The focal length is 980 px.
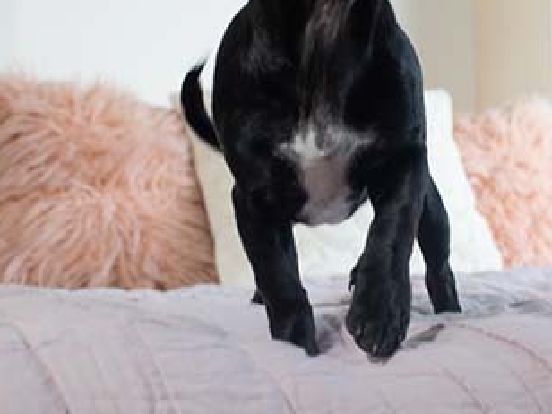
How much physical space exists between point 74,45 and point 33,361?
1.61 meters

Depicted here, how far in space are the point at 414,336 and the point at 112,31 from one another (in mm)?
1585

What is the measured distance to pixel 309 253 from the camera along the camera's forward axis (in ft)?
4.78

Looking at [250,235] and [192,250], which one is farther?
[192,250]

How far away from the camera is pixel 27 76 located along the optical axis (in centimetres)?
165

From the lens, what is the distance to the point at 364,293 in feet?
1.93

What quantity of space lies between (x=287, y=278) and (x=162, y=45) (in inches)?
61.8

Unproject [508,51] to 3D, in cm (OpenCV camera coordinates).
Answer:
(55, -37, 230)

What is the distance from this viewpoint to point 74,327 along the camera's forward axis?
58 centimetres

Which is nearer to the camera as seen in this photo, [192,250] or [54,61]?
[192,250]

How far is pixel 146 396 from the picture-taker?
0.52 metres

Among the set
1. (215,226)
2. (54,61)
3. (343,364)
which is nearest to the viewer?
(343,364)

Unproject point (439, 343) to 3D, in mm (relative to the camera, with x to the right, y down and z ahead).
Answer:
(103, 86, 616)

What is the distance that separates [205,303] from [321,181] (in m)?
0.24

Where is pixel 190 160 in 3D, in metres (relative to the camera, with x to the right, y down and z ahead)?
(-0.14, -0.08, 1.62)

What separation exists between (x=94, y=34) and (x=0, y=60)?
20cm

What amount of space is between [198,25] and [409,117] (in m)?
1.58

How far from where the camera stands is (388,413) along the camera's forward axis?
0.54 metres

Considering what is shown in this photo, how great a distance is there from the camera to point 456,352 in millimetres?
600

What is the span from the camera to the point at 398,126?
0.60m

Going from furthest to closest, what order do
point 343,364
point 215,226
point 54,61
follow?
point 54,61 → point 215,226 → point 343,364

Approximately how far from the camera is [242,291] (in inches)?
43.1

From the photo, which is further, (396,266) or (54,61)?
(54,61)
